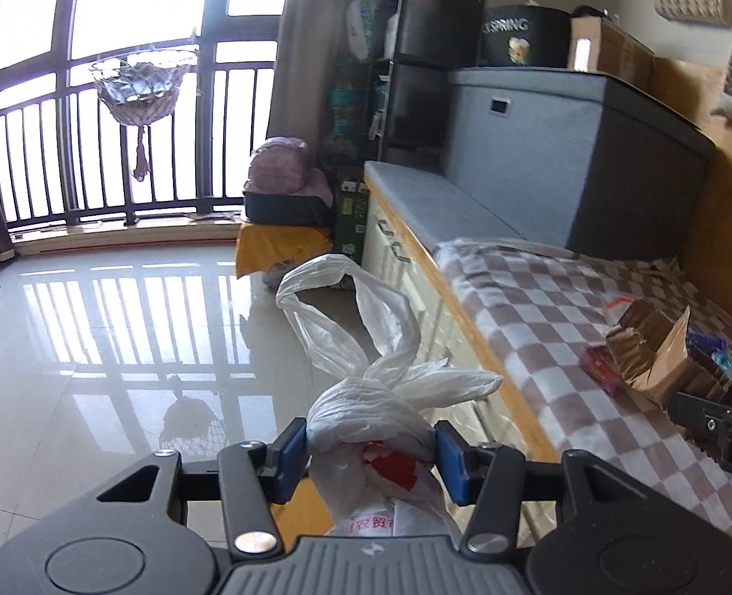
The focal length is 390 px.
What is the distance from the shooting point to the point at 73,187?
168.9 centimetres

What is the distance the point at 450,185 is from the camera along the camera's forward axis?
1.094 m

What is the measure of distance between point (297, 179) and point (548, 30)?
3.192ft

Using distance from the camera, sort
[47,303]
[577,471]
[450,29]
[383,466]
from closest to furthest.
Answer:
[577,471] < [383,466] < [450,29] < [47,303]

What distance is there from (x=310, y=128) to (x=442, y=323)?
4.261 ft

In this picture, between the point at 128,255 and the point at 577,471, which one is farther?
the point at 128,255

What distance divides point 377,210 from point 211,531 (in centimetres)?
97.4

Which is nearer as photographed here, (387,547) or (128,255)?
(387,547)

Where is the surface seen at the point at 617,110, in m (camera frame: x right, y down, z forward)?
(0.416, -0.328, 0.510)

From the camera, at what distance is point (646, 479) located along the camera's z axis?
244 mm

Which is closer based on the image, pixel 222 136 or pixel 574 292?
pixel 574 292

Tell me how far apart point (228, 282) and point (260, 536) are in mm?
1633

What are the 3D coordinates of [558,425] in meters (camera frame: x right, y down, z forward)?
(0.175, 0.113, 0.314)

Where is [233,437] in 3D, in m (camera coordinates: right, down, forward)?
(-0.336, 0.347, 0.909)

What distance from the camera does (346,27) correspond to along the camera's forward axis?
1444 millimetres

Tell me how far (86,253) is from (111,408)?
1305 millimetres

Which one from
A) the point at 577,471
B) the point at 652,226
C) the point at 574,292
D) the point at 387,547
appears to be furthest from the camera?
the point at 652,226

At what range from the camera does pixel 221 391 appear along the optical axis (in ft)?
3.422

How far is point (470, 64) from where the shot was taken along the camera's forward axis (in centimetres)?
111.5

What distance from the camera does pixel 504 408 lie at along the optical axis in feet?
1.506

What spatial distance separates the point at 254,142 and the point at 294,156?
606 millimetres

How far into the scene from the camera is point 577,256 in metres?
0.637

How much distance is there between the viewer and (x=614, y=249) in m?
0.652
